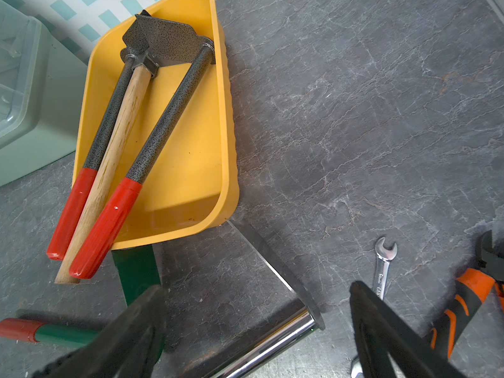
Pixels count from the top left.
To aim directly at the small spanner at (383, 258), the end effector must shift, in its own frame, down.
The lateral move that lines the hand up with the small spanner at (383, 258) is 0.134 m to the right.
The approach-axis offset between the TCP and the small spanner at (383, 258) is 0.105 m.
